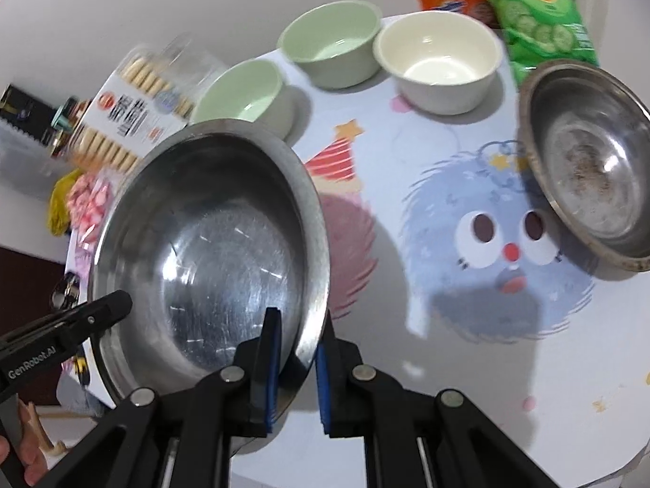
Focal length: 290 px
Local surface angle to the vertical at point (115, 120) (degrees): 15°
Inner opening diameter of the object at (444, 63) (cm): 10 centimetres
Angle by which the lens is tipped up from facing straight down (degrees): 25°
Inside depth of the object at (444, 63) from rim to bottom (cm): 6 centimetres
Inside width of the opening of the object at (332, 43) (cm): 11 centimetres
